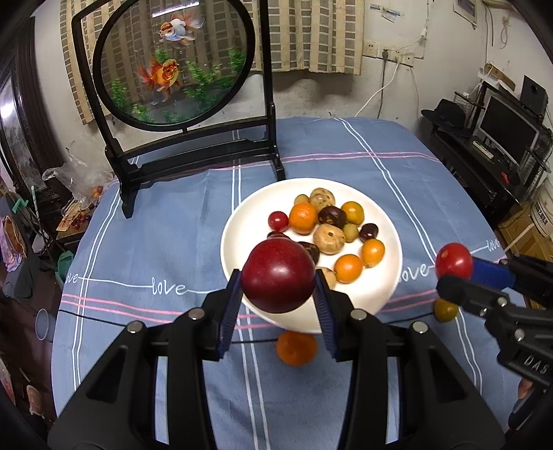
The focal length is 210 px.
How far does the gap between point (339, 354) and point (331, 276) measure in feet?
0.623

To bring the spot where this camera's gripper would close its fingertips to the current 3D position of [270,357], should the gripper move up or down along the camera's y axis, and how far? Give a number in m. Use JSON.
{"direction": "down", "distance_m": 0.129}

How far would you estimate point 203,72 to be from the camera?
0.288 meters

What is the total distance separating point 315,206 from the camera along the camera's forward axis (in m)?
0.327

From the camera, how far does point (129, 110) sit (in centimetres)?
28.9

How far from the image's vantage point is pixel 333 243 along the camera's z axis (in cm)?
27.9

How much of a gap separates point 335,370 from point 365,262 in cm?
15.0

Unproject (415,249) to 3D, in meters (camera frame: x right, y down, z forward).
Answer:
(0.226, 0.049, 0.288)

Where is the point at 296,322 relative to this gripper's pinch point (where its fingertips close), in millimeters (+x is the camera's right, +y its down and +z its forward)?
(23, 82, 90)

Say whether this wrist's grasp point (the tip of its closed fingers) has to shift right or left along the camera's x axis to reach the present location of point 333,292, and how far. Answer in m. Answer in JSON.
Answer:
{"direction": "right", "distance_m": 0.027}

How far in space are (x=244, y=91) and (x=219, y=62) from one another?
706mm

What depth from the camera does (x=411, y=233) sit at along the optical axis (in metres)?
0.307

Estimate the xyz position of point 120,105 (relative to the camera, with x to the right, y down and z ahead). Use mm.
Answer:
(-291, -213, 273)

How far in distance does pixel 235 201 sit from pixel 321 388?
32.8 cm

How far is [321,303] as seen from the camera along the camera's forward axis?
3.76 inches

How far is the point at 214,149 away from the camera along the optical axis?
412 millimetres

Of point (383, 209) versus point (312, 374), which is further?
point (383, 209)

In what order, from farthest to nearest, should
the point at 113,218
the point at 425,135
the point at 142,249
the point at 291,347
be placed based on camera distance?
the point at 425,135 > the point at 113,218 > the point at 142,249 > the point at 291,347

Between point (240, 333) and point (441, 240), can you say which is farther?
point (441, 240)

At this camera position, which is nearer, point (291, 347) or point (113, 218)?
point (291, 347)

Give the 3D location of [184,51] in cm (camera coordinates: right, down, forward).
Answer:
(-15.4, -28.0, 24.7)

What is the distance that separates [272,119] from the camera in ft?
1.241

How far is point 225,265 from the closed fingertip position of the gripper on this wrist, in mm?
146

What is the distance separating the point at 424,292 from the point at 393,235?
0.334 ft

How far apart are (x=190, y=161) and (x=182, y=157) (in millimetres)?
21

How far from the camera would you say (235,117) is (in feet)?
3.280

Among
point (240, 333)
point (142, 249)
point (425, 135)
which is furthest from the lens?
point (425, 135)
